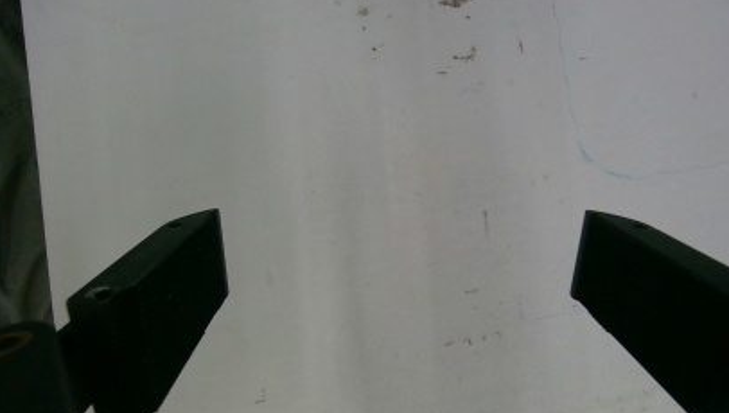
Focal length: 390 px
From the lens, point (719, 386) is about 6.3 cm away.
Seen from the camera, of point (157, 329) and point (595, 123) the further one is point (595, 123).
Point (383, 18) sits 22.4 cm from the camera.
